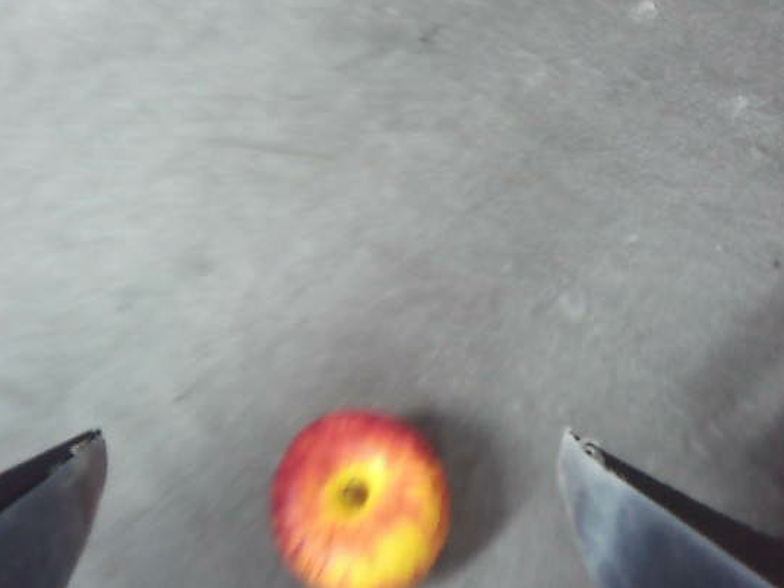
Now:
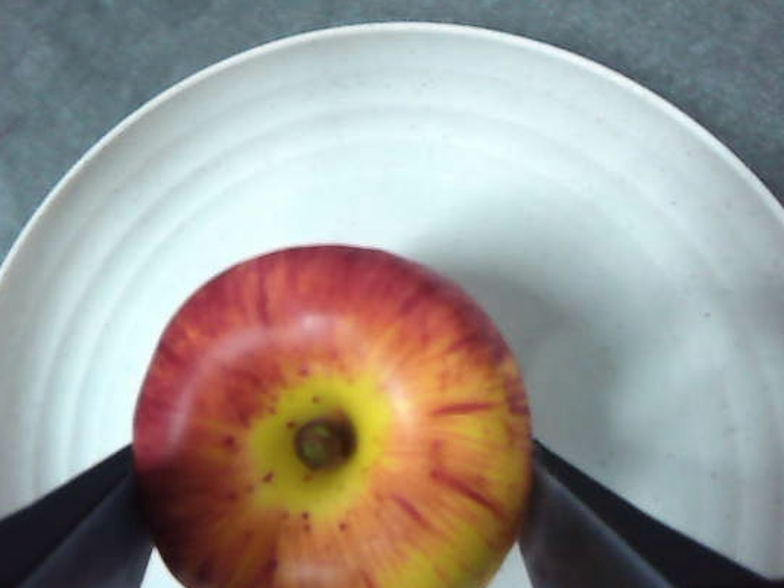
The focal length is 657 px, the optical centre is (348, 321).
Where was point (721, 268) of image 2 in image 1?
out of view
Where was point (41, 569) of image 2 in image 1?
on the gripper
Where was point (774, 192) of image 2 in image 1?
out of view
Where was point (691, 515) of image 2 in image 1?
out of view
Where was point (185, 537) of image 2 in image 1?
moved
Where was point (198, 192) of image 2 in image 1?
out of view
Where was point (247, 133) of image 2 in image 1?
out of view
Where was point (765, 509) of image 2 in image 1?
out of view
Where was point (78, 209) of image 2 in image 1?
out of view
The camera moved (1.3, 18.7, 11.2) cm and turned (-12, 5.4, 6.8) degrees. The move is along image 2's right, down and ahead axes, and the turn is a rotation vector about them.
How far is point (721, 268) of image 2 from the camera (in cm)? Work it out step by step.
Match in image 1: out of view, so can't triangulate
Depth ~ 13.9 cm
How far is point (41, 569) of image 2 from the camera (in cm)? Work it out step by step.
Match in image 1: it moves with the camera, so can't triangulate
Depth ~ 8.2 cm
